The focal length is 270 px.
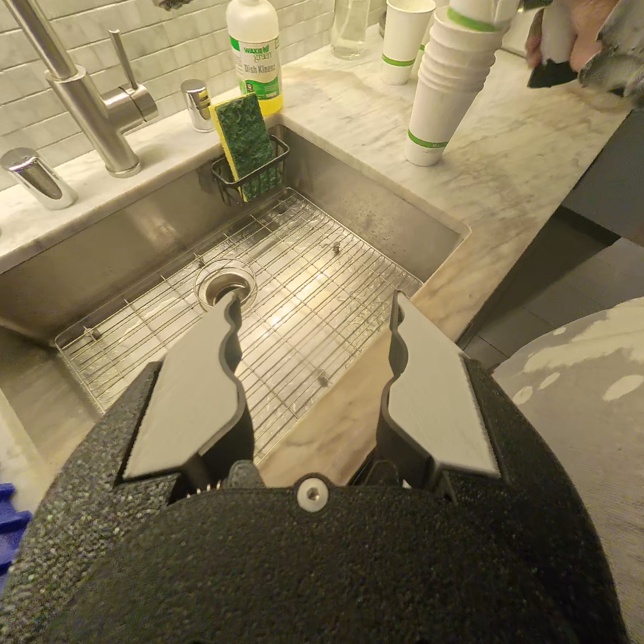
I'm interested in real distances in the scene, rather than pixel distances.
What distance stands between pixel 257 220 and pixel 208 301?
0.222 m

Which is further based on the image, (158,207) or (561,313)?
(561,313)

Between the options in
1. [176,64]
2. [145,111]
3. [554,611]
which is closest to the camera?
[554,611]

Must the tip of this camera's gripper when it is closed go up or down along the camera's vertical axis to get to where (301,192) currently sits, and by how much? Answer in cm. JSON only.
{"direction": "up", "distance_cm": 29.2}

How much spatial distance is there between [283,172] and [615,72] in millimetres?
483

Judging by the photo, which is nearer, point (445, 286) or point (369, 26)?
point (445, 286)

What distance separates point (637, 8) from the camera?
24.1cm

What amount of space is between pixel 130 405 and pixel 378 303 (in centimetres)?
50.0

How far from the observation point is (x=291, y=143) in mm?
551

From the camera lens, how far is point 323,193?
23.23 inches

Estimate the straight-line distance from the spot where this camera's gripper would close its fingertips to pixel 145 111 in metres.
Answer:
0.453

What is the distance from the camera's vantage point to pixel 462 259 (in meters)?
0.380

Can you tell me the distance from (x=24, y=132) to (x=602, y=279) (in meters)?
2.221

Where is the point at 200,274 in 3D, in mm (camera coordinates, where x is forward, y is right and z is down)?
(552, -249, -96)

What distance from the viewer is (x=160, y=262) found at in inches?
21.19

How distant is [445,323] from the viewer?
0.334 metres

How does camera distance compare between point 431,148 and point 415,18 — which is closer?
point 431,148

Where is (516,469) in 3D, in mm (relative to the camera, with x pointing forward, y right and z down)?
(60, 43, 33)

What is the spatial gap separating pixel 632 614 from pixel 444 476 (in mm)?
135

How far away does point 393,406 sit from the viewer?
74 mm

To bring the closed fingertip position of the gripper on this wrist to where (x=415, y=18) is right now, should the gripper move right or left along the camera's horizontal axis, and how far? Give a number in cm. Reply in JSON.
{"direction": "right", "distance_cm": 16.6}

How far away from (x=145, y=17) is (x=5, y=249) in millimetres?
386

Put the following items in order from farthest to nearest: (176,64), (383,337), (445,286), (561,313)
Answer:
1. (561,313)
2. (176,64)
3. (445,286)
4. (383,337)

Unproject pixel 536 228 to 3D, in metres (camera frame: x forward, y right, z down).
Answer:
(0.411, 0.327, -0.142)

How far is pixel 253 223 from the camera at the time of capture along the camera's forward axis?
2.024 feet

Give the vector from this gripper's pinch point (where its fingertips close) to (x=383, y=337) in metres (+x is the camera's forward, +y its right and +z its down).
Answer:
(0.170, 0.074, 0.033)

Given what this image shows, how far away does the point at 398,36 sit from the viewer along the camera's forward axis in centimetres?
50.8
